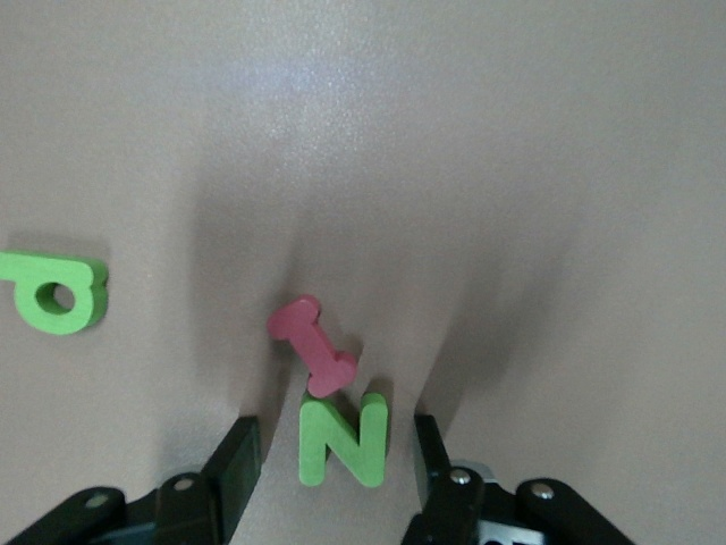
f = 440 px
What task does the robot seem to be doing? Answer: It seems to be picking up or arranging letter pieces on a plain surface.
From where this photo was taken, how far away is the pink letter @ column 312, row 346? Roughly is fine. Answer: Approx. 0.14 meters.
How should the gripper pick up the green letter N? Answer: Center the jaws around its sides and close them gently so the letter doesn't slip or get squashed.
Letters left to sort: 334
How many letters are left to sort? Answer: There are 334 letters left to sort.
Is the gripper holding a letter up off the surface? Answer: No, it isn't.
